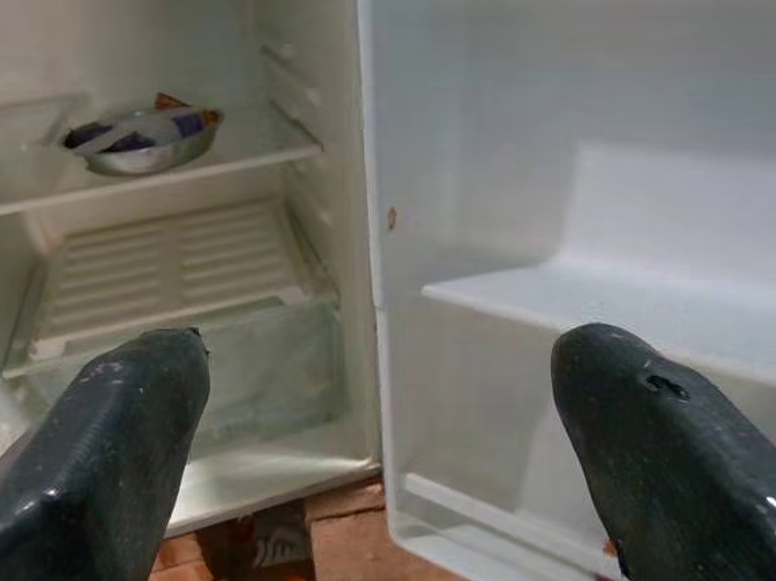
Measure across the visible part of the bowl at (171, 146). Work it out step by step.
True span ≈ 12.4 cm
Endpoints: (97, 172), (214, 132)
Span in the image = sqrt((214 - 97)^2 + (172 - 132)^2) = 124 px
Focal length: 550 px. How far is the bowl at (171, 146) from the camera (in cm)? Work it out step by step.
Distance from the camera = focal length * true span / span in the image = 550 * 12.4 / 124 = 55.0 cm
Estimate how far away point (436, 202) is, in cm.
42.3
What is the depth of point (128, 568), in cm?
6.9
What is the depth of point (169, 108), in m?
0.62
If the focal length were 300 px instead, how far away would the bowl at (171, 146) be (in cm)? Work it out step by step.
Distance from the camera = focal length * true span / span in the image = 300 * 12.4 / 124 = 30.0 cm
